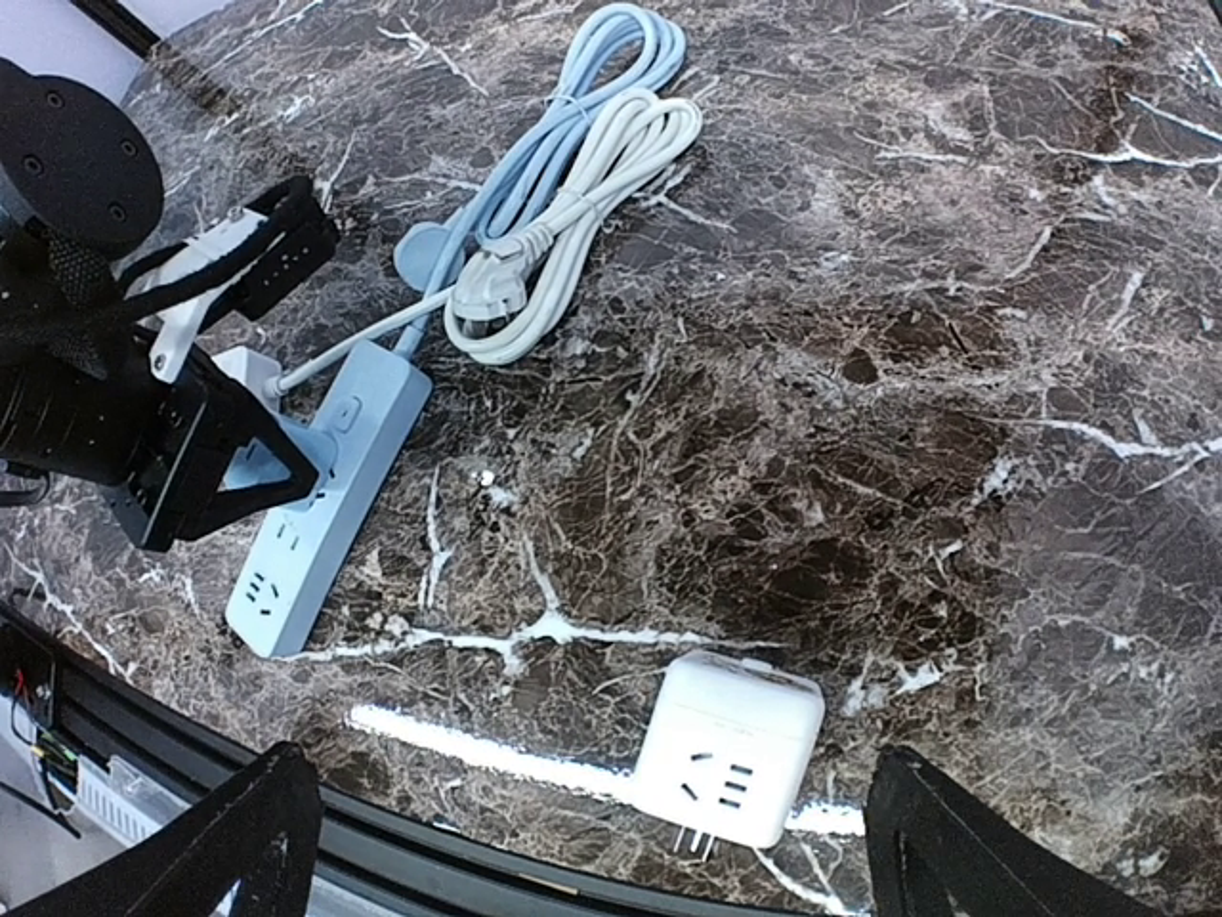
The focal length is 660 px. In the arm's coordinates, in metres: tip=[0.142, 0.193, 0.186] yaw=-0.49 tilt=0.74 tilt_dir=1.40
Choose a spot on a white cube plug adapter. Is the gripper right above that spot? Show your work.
White cube plug adapter: pixel (736, 725)
Spot straight below the gripper: (699, 699)
Error right in the image ≈ 0.013 m
Error up in the image ≈ -0.009 m
Image right, in the arm's axes = (cos(yaw), sin(yaw)) = (cos(-0.49), sin(-0.49)) = (0.882, -0.471)
Image up, in the arm's axes = (-sin(yaw), cos(yaw)) = (0.471, 0.882)
Move = error right × image right + error up × image up = 0.013 × (0.882, -0.471) + (-0.009) × (0.471, 0.882) = (0.007, -0.014) m
Goal = tip + move = (0.142, 0.193) + (0.007, -0.014) = (0.149, 0.179) m
Length of the move = √(0.007² + (-0.014)²) = 0.016 m
Lined up (within 0.02 m)? 0.016 < 0.02, so yes
